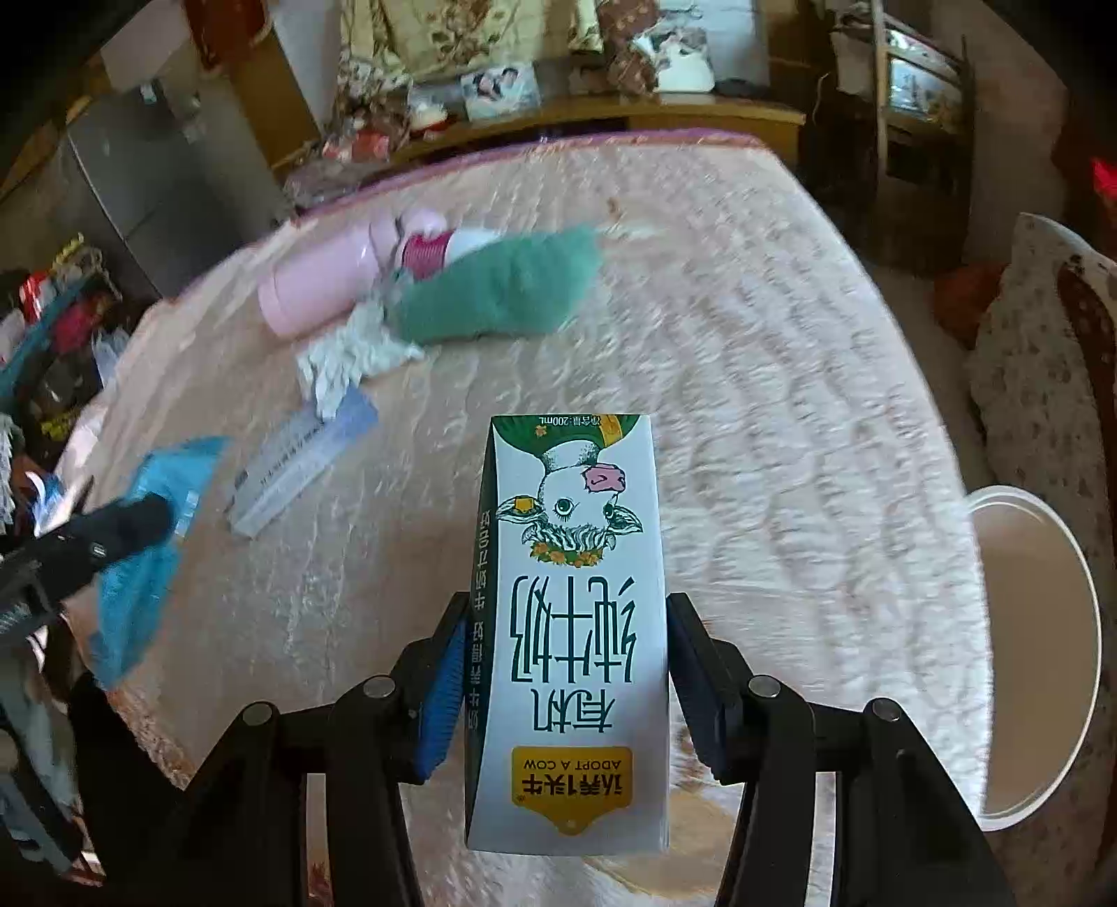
<question>What would you say the width of the milk carton is, in mm?</question>
<answer>45</answer>
<question>depth from camera for the milk carton
Use mm.</question>
<answer>93</answer>
